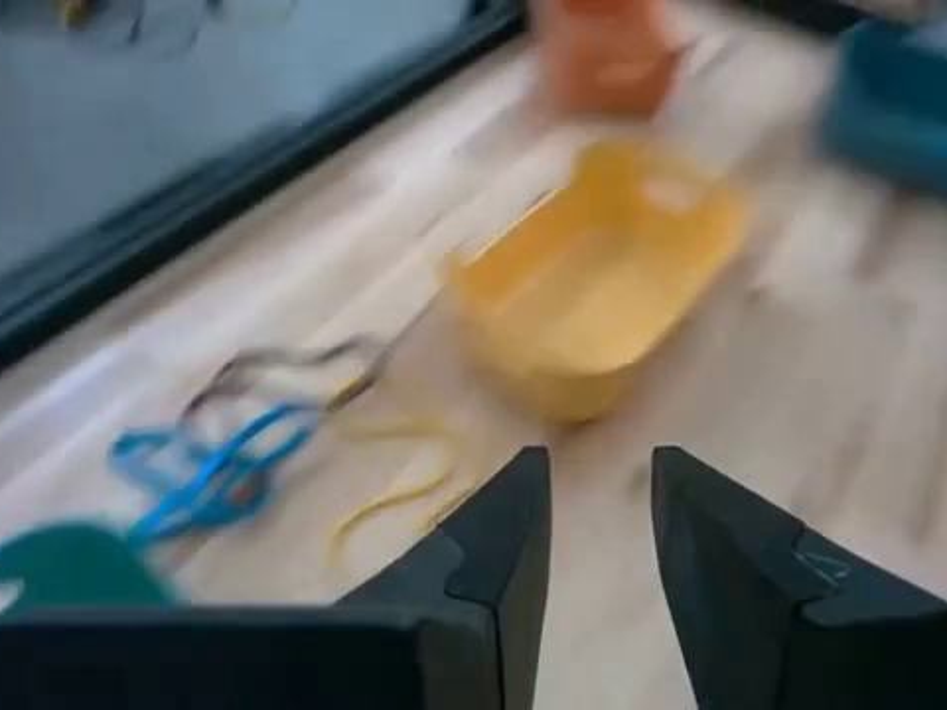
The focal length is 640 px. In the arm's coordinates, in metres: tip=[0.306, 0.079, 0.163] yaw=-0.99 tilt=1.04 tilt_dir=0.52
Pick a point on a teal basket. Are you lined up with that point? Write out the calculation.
Teal basket: pixel (68, 565)
Going straight down, the gripper lands at: (523, 695)
Offset right in the picture ≈ -0.158 m
Offset up in the picture ≈ 0.026 m
Picture right, in the arm's axes = (cos(yaw), sin(yaw)) = (cos(-0.99), sin(-0.99)) = (0.549, -0.836)
Picture up, in the arm's axes = (-sin(yaw), cos(yaw)) = (0.836, 0.549)
Move = offset right × picture right + offset up × picture up = -0.158 × (0.549, -0.836) + 0.026 × (0.836, 0.549) = (-0.065, 0.146) m
New position = tip + move = (0.306, 0.079) + (-0.065, 0.146) = (0.241, 0.225) m
Length of the move = √((-0.065)² + 0.146²) = 0.160 m
Lined up (within 0.02 m)? 0.160 ≥ 0.02, so no
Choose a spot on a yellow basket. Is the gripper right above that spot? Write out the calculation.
Yellow basket: pixel (571, 296)
Going straight down, the gripper lands at: (523, 695)
Offset right in the picture ≈ 0.021 m
Offset up in the picture ≈ 0.200 m
Picture right, in the arm's axes = (cos(yaw), sin(yaw)) = (cos(-0.99), sin(-0.99)) = (0.549, -0.836)
Picture up, in the arm's axes = (-sin(yaw), cos(yaw)) = (0.836, 0.549)
Move = offset right × picture right + offset up × picture up = 0.021 × (0.549, -0.836) + 0.200 × (0.836, 0.549) = (0.179, 0.092) m
New position = tip + move = (0.306, 0.079) + (0.179, 0.092) = (0.485, 0.171) m
Length of the move = √(0.179² + 0.092²) = 0.201 m
Lined up (within 0.02 m)? 0.201 ≥ 0.02, so no
